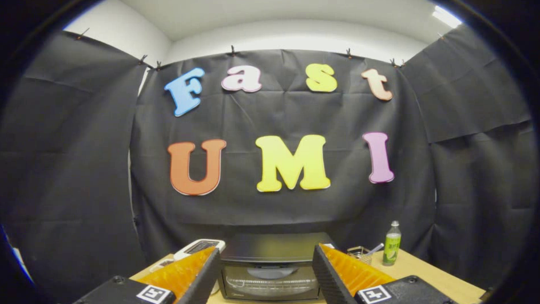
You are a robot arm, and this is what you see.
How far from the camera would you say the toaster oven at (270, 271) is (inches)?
13.3in

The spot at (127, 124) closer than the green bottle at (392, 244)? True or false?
False

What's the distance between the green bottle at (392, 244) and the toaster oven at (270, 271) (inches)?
18.2in

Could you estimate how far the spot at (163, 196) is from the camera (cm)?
79.3cm

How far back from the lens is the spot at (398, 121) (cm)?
89.8cm

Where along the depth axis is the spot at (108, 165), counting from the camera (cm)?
66.8cm

